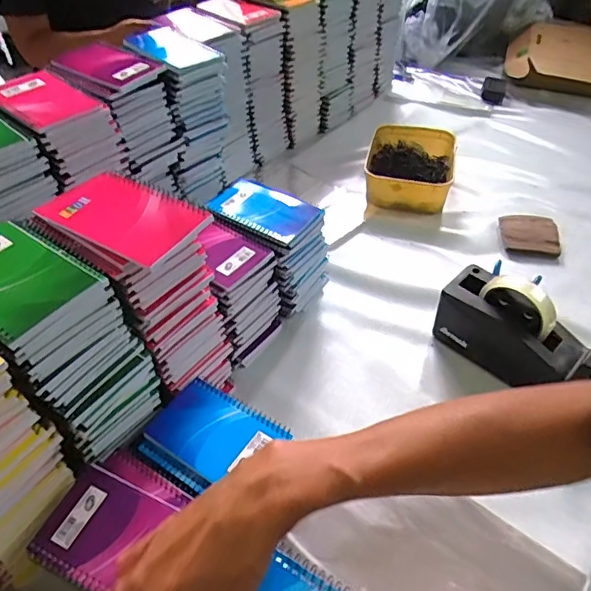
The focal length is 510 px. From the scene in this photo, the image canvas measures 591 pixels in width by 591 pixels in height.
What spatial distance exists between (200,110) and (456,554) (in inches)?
26.95

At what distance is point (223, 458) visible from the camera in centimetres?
50.9

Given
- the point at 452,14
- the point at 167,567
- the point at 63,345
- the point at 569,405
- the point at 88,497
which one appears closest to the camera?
the point at 167,567

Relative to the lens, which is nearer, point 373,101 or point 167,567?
point 167,567

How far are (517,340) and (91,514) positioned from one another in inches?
19.58

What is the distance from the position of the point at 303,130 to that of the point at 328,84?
0.391 ft

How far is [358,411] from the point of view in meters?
0.640

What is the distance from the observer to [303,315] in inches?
29.59

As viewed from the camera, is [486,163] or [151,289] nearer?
[151,289]

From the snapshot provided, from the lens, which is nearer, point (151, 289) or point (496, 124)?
point (151, 289)

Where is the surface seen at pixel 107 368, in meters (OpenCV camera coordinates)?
(-0.169, 0.066, 0.471)

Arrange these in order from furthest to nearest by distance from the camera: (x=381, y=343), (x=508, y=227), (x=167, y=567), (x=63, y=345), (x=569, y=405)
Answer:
(x=508, y=227) → (x=381, y=343) → (x=63, y=345) → (x=569, y=405) → (x=167, y=567)

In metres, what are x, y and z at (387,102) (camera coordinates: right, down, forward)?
(0.236, -0.493, 1.270)

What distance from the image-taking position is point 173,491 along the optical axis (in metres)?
0.485

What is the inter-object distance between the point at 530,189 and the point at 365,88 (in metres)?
0.486

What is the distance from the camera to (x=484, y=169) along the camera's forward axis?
3.424 ft

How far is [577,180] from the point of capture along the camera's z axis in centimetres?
99.9

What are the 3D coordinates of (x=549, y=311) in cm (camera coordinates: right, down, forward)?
(31.3, 1.9, 61.4)

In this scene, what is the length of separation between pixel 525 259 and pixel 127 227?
0.645 meters

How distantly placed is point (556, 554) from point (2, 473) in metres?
0.516

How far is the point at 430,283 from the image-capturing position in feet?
2.579

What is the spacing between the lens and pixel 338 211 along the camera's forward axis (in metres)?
0.954

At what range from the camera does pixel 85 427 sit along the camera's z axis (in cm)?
46.7
